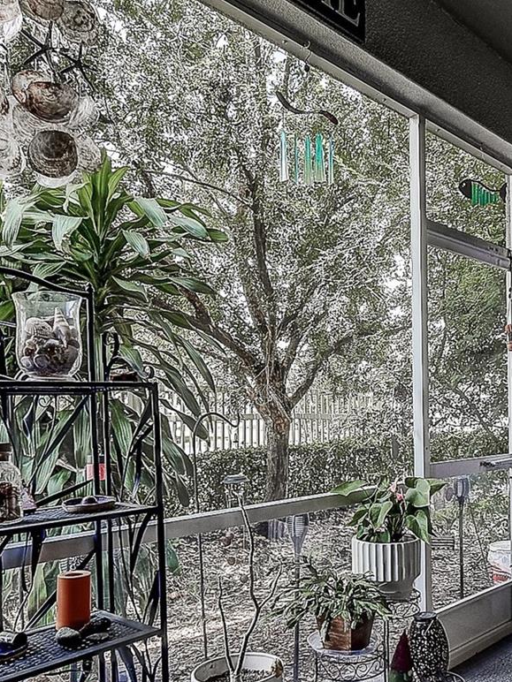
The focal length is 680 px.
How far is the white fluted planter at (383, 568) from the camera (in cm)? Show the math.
Opposite edges: (351, 568), (422, 568)
Actual size ≈ 24.5 cm
Size in pixels = 422 − 351 = 71 px
Distance = focal length × actual size ÷ size in pixels = 680 × 24.5 ÷ 71 = 234.6 cm
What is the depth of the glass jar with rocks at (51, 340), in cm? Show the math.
Opposite edges: (47, 290), (47, 378)
Actual size ≈ 17.9 cm
Size in pixels = 378 − 290 = 88 px
Distance = focal length × actual size ÷ size in pixels = 680 × 17.9 ÷ 88 = 138.3 cm
